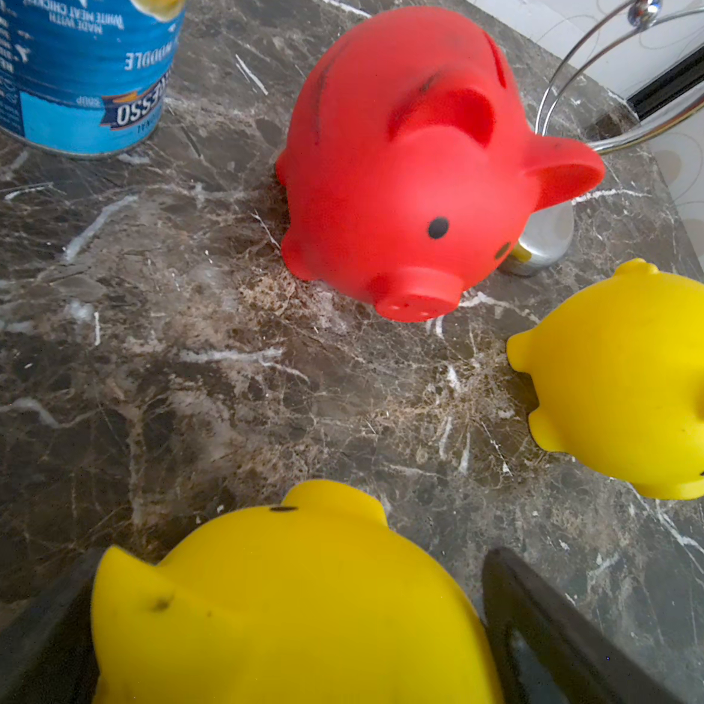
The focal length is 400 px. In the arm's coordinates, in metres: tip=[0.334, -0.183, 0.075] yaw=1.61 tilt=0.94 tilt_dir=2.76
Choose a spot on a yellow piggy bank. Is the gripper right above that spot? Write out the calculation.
Yellow piggy bank: pixel (662, 399)
Where the gripper would land: (295, 571)
Gap right in the image ≈ 0.198 m
Gap up in the image ≈ 0.057 m
Image right, in the arm's axes = (cos(yaw), sin(yaw)) = (cos(1.61), sin(1.61)) = (-0.039, 0.999)
Image up, in the arm's axes = (-sin(yaw), cos(yaw)) = (-0.999, -0.039)
Move = gap right · image right + gap up · image up = 0.198 · (-0.039, 0.999) + 0.057 · (-0.999, -0.039) = (-0.065, 0.196) m
Target = tip + move = (0.334, -0.183) + (-0.065, 0.196) = (0.269, 0.013) m
Distance to move = √((-0.065)² + 0.196²) = 0.206 m
Lined up (within 0.02 m)? 0.206 ≥ 0.02, so no
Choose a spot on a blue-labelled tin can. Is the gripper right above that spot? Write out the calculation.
Blue-labelled tin can: pixel (57, 56)
Where the gripper would land: (295, 571)
Gap right in the image ≈ -0.074 m
Gap up in the image ≈ 0.139 m
Image right, in the arm's axes = (cos(yaw), sin(yaw)) = (cos(1.61), sin(1.61)) = (-0.039, 0.999)
Image up, in the arm's axes = (-sin(yaw), cos(yaw)) = (-0.999, -0.039)
Move = gap right · image right + gap up · image up = -0.074 · (-0.039, 0.999) + 0.139 · (-0.999, -0.039) = (-0.136, -0.079) m
Target = tip + move = (0.334, -0.183) + (-0.136, -0.079) = (0.198, -0.262) m
Distance to move = √((-0.136)² + (-0.079)²) = 0.157 m
Lined up (within 0.02 m)? 0.157 ≥ 0.02, so no
